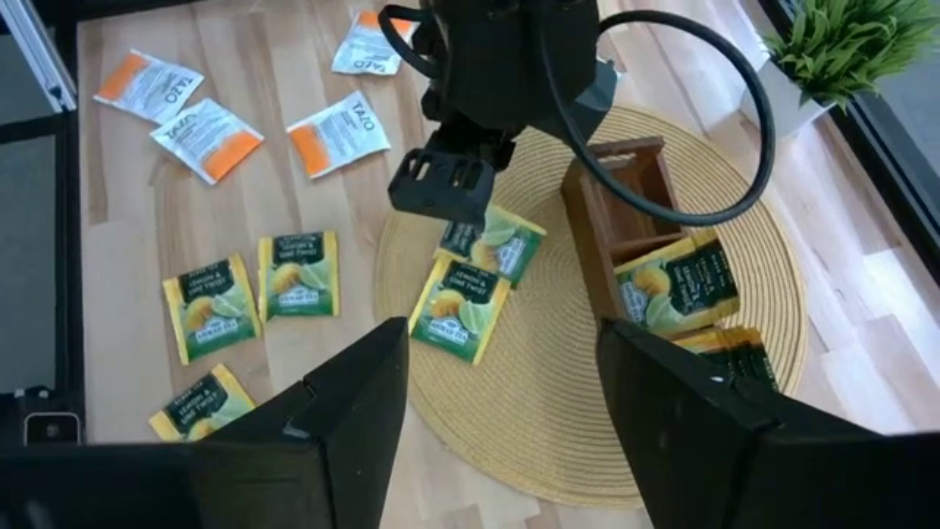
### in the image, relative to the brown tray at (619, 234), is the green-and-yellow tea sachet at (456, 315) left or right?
Left

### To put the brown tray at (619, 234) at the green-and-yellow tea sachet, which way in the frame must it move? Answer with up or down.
Down

